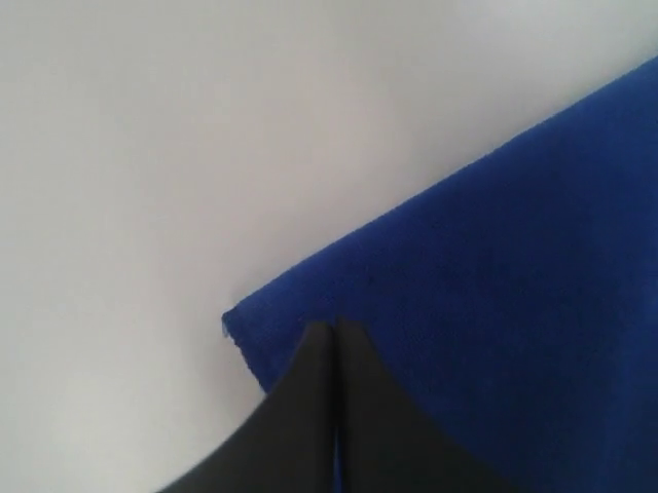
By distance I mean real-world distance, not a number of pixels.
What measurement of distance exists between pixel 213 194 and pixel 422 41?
11.2cm

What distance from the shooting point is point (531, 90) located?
0.217 meters

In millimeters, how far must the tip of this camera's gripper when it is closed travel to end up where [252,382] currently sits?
75

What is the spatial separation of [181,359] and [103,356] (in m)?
0.028

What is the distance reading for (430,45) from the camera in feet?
0.724

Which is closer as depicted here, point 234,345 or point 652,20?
point 234,345

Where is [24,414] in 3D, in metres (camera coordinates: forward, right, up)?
(0.179, -0.106, -0.067)

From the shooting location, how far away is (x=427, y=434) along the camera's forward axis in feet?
0.237

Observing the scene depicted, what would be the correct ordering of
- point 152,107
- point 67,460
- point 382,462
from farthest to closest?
point 152,107
point 67,460
point 382,462

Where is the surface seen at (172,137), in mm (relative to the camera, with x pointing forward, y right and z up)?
(208, -63, 36)

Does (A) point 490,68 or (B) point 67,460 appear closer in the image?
(B) point 67,460

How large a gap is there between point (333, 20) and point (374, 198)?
0.272 ft

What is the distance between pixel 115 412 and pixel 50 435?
23 mm

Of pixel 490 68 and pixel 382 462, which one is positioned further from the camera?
pixel 490 68

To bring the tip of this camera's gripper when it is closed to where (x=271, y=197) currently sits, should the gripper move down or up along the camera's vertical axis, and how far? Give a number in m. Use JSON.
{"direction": "up", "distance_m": 0.042}

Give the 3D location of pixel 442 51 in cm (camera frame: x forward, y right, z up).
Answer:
(22.0, 5.0, 7.4)

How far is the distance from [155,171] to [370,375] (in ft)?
0.479

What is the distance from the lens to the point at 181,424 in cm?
18.0

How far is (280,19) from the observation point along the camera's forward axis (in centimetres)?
22.3

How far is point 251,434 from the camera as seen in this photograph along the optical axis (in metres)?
0.073

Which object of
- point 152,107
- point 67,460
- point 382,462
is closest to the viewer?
point 382,462

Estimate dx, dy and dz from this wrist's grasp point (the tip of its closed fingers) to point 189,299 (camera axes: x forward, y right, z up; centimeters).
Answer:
(7.2, -5.3, 0.3)

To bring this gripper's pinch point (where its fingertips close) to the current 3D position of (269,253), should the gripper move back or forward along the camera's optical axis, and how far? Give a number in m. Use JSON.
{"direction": "forward", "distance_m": 0.078}

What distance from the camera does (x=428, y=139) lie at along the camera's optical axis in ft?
0.696

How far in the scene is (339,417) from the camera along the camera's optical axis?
0.308 ft

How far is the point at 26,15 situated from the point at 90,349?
0.146 meters

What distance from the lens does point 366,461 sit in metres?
0.065
